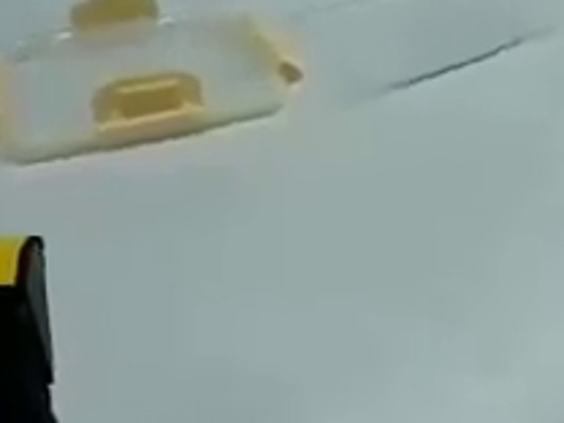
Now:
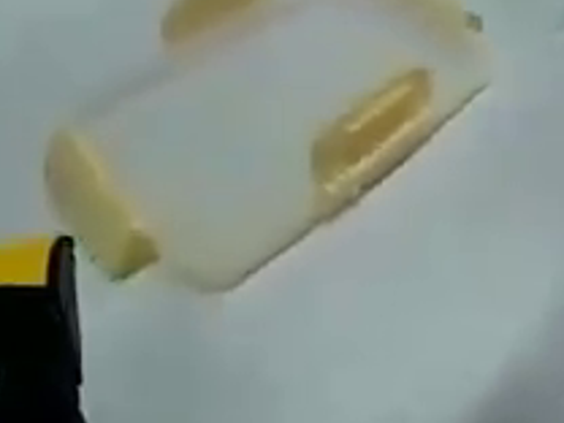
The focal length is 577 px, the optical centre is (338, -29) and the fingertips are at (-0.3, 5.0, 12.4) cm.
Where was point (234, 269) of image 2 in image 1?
[31, 153]
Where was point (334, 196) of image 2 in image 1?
[108, 134]
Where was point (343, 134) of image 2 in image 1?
[113, 93]
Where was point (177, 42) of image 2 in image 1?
[80, 30]
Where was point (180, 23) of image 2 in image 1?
[83, 18]
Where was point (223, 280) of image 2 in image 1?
[23, 158]
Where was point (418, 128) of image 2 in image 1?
[185, 116]
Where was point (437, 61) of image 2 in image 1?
[236, 83]
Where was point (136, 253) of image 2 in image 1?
out of view
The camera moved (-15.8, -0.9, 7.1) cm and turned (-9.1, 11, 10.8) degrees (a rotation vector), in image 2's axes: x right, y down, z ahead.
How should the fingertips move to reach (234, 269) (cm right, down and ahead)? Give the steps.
In image 1: (31, 153)
Lens distortion: too large to triangulate
Depth by eye ~ 17.4 cm
Right of the camera ~ -3.5 cm
Down from the camera ~ 10.1 cm
Offset = (right, down, depth) - fingertips = (-3.5, 10.1, 17.4) - (-0.3, 5.0, 12.4) = (-3.2, 5.1, 5.0) cm
Between the fingers? no
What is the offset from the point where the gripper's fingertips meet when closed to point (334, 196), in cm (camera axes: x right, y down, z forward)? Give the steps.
In image 1: (108, 134)
Lens distortion: too large to triangulate
Depth by eye ~ 19.3 cm
Right of the camera ~ -0.1 cm
Down from the camera ~ 8.0 cm
Offset = (right, down, depth) - fingertips = (-0.1, 8.0, 19.3) - (-0.3, 5.0, 12.4) = (0.2, 3.0, 6.9) cm
Between the fingers? no
